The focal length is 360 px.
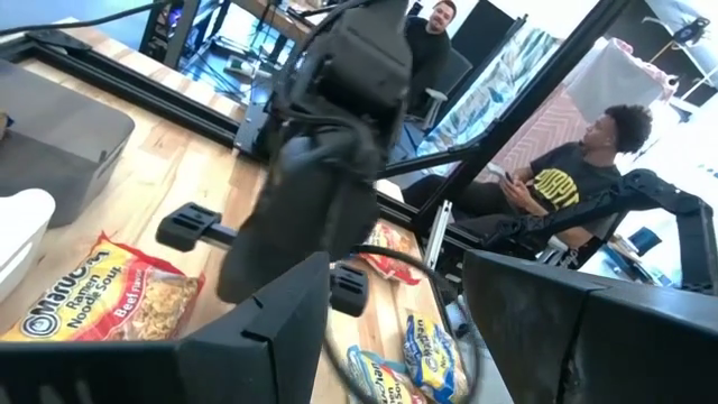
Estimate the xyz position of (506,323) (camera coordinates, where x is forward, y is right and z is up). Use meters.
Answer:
(0.079, 0.032, -0.026)

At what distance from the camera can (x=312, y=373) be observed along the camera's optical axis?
82 millimetres

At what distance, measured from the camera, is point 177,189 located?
0.509m

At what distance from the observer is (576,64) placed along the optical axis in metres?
0.616

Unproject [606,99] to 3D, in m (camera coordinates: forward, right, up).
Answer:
(2.353, 1.594, 0.700)

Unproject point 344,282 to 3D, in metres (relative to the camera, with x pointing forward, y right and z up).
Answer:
(0.313, -0.015, -0.065)

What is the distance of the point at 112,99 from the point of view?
56.3cm

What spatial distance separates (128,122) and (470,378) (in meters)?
0.547

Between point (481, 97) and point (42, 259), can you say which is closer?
point (42, 259)

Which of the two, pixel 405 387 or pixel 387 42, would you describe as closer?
pixel 387 42

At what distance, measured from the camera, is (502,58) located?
11.127 feet

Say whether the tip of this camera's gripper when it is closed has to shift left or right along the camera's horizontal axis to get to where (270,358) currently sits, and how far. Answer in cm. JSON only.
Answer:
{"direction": "left", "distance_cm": 2.4}

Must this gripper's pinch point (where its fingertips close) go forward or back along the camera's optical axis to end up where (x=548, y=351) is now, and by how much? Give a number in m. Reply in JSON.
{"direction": "back", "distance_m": 0.045}

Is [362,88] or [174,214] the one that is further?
[174,214]

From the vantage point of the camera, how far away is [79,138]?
437mm

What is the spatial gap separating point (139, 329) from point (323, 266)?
30.2 cm

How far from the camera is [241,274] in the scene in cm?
23.9

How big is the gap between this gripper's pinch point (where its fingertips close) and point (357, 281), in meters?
0.216

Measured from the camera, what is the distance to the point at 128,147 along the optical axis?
0.512 metres

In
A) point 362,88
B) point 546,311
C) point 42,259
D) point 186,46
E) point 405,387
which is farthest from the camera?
point 186,46

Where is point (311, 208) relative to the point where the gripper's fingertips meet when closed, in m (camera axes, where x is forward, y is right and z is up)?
(0.101, -0.040, 0.018)

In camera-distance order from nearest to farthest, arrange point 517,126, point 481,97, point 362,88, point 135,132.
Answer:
point 362,88 < point 135,132 < point 517,126 < point 481,97

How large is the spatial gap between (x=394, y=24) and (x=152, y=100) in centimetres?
47.9

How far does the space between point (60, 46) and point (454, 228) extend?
835mm

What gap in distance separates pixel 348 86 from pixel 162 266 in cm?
26.8

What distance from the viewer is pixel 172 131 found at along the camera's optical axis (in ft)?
1.957

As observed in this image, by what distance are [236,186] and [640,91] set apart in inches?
102.03
